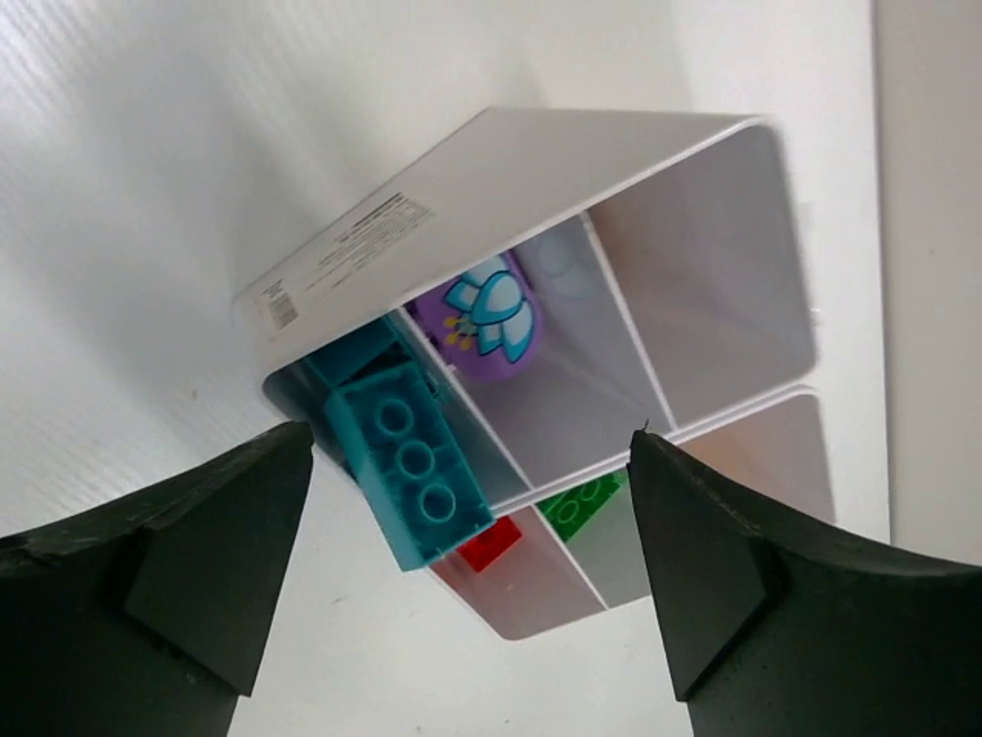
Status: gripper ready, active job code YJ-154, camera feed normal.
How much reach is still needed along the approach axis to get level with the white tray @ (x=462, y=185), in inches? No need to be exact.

about 4in

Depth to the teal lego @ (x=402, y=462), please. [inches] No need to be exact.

about 7in

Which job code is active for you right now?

YJ-154

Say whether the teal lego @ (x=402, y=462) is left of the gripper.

yes

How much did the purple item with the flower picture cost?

Can't tell from the photo.

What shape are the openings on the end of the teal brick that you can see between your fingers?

They are round, like small rings.

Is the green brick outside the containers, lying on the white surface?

No, the green brick is inside one of the containers.

